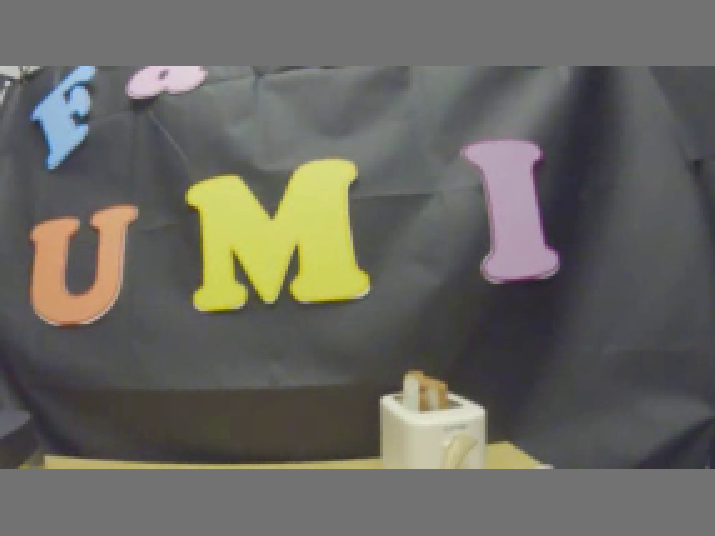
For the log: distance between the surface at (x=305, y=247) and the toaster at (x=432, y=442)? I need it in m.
0.471 meters.

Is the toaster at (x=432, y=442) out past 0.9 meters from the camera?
No.

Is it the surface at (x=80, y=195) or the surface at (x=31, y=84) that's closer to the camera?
The surface at (x=80, y=195).

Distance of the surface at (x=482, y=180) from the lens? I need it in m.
0.819 meters.

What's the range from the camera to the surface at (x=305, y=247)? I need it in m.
0.847 meters.

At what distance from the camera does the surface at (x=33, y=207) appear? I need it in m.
0.968 meters.

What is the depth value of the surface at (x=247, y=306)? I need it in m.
0.843 meters.

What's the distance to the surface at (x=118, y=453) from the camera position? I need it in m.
0.817 meters.

